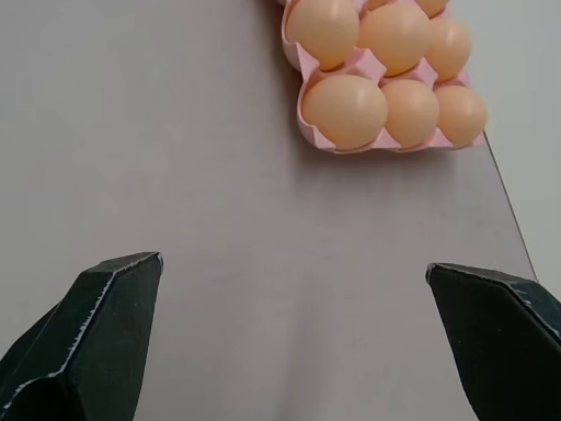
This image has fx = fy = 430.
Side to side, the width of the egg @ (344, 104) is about 4.3cm.
